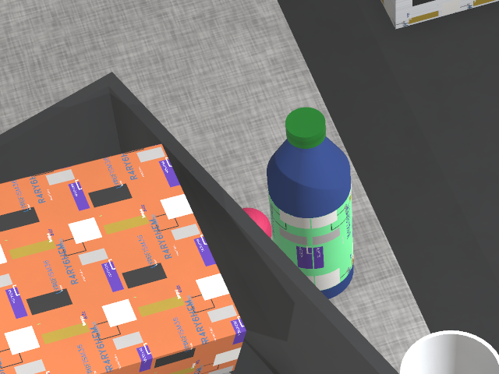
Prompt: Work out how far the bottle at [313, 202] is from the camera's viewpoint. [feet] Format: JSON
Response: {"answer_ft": 4}

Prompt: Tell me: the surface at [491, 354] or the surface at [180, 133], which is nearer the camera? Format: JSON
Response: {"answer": "surface at [491, 354]"}

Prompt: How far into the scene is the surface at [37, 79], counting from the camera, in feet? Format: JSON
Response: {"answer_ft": 5}

